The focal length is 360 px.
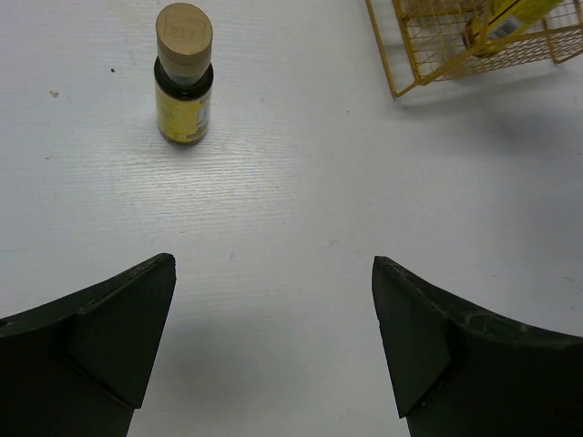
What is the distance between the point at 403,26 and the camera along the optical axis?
1.132 ft

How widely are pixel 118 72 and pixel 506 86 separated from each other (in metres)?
0.43

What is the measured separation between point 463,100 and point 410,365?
39.5 centimetres

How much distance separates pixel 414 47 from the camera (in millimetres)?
393

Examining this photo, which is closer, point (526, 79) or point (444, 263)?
point (444, 263)

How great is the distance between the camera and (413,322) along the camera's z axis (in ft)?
0.33

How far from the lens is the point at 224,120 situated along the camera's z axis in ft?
1.09

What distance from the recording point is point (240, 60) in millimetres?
339

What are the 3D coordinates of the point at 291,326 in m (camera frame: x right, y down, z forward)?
(0.006, 0.099, 0.338)

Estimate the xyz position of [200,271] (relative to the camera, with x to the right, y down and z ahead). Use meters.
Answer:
(-0.074, 0.044, 0.318)

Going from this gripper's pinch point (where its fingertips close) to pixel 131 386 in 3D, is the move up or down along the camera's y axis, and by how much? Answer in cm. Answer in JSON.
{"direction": "down", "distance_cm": 3.4}

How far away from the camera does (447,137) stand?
40.0cm

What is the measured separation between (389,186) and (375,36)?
162 mm

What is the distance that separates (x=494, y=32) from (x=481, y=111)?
10.0cm

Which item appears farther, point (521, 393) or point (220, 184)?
point (220, 184)

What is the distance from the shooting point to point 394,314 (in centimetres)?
11.8

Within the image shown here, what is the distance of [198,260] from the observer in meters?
0.32

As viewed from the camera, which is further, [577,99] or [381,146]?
[577,99]

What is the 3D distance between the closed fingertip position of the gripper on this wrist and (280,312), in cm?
19.8

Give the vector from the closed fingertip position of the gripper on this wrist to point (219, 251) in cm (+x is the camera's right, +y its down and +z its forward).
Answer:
(-5.4, 1.0, 17.4)

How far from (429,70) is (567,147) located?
0.717 ft

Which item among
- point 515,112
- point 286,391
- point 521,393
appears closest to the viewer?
point 521,393

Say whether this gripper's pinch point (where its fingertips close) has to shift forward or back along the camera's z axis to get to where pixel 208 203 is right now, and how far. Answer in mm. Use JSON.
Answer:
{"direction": "forward", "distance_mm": 174}

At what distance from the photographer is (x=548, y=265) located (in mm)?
431

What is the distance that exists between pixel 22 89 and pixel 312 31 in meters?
0.27

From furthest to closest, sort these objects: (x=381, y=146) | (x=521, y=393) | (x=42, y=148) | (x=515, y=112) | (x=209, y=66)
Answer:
(x=515, y=112) > (x=381, y=146) > (x=42, y=148) > (x=209, y=66) > (x=521, y=393)

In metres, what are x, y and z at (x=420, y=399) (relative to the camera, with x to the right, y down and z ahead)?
(0.036, 0.047, 0.095)
